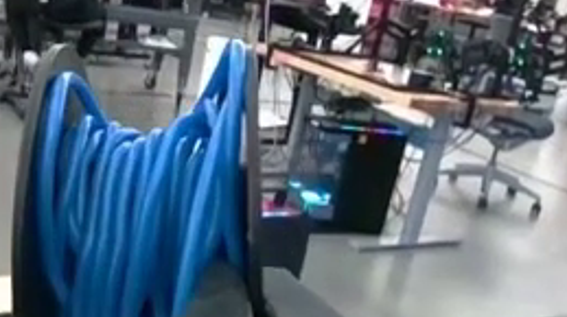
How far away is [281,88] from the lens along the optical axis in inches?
162.79

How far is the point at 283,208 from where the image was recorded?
2.554 m

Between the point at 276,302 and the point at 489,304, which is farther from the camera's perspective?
the point at 489,304

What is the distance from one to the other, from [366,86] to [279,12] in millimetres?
942

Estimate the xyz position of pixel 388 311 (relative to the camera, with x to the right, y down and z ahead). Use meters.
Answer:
(0.397, 0.596, 2.809)

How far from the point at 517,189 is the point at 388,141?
4.829ft

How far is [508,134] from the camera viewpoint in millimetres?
3933

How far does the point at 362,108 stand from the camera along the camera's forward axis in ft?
12.314

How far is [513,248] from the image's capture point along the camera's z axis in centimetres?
378.8

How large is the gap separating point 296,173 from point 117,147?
359.1 cm

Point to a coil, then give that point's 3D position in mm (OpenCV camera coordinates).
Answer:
(136,210), at (-25, 9, 119)

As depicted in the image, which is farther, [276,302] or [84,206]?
[84,206]

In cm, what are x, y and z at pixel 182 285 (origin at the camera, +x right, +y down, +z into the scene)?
(-1.7, 2.1, 11.4)

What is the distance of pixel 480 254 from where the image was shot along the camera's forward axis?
359.8cm

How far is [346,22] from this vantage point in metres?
3.869

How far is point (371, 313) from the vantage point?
275.6cm

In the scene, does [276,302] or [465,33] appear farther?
[465,33]

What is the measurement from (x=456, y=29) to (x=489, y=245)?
1109mm
